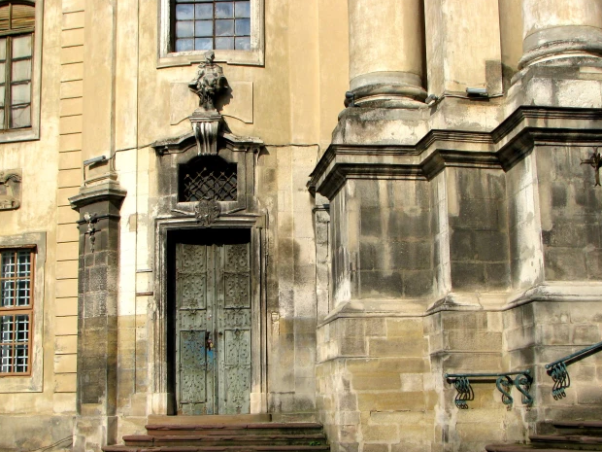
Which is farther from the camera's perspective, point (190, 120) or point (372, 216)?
point (190, 120)

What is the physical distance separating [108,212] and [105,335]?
1955 millimetres

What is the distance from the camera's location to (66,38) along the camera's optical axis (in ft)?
58.6

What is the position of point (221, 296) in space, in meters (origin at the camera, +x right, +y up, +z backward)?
(-1.25, -1.12, -15.95)

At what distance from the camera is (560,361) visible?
10679 millimetres

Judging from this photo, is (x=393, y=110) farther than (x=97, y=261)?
No

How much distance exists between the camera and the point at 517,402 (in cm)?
1153

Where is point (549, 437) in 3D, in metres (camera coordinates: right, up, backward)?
(2.51, -2.14, -10.20)

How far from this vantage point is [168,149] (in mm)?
15955

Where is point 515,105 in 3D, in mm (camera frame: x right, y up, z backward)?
(2652, 1491, -12544)

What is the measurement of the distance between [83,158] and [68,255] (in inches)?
67.3

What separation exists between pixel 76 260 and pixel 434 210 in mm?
7033

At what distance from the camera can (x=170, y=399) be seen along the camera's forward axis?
50.9ft

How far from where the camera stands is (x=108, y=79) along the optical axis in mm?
16601

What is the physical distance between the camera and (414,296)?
12835mm

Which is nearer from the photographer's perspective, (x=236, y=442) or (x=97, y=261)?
(x=236, y=442)

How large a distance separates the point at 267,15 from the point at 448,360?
7146mm

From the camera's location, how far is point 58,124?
1780 centimetres

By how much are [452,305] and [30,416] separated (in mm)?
8172

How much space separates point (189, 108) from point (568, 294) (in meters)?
7.36

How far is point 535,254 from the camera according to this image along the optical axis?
11.6m
